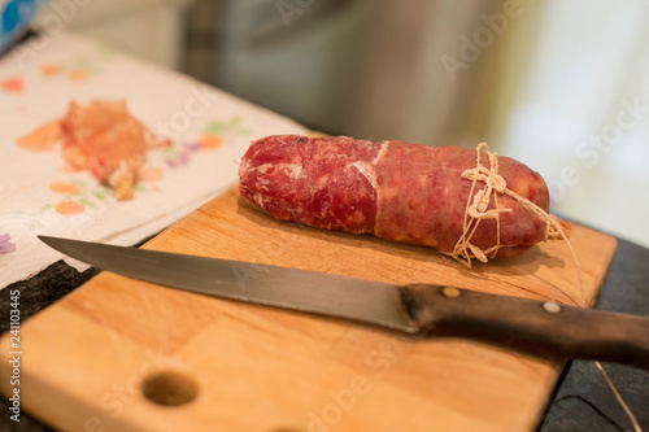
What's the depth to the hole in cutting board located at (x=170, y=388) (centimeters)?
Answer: 39.0
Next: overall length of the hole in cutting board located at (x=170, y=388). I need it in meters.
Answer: 0.022
